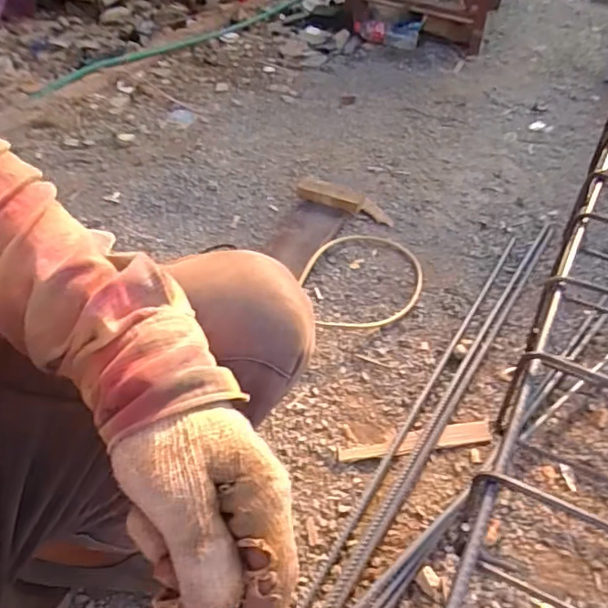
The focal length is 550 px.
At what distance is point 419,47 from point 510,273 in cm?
101.7

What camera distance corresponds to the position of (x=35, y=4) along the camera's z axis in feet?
6.332

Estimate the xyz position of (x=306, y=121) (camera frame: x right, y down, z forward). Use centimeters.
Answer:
(1.0, -45.0, 138.3)

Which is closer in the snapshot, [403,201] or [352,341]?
[352,341]

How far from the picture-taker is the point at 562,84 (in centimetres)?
151.6

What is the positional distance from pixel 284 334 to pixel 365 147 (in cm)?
104.8

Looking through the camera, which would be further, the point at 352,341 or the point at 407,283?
the point at 407,283

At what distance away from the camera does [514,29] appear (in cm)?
179.0

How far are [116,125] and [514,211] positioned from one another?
0.965 metres

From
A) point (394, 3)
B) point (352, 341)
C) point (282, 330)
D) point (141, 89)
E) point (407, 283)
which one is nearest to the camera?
point (282, 330)

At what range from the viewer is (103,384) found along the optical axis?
0.278 meters

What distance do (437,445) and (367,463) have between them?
0.102 m

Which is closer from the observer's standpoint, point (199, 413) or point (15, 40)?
point (199, 413)

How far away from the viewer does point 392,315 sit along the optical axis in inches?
36.21

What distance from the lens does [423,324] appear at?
0.904 meters

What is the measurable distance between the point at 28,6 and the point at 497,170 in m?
1.646

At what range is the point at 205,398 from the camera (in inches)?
10.85

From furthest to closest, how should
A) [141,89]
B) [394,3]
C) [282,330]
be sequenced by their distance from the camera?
[394,3] → [141,89] → [282,330]

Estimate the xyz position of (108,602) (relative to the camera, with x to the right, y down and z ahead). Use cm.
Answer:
(-21.1, 32.4, 59.8)

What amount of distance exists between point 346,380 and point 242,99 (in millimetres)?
943

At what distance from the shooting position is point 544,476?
0.692 meters

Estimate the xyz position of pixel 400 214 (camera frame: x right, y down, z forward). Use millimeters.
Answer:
(199, -180, 1116)

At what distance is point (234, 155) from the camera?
128.7 cm
